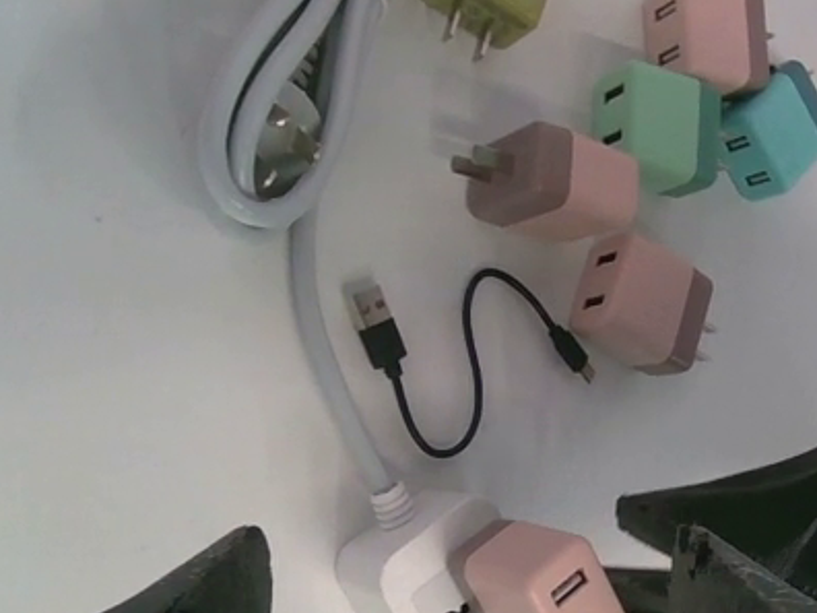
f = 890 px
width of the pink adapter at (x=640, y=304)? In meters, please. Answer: About 0.052m
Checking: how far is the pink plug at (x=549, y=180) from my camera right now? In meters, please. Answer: About 0.285m
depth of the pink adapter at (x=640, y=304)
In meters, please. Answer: About 0.325m
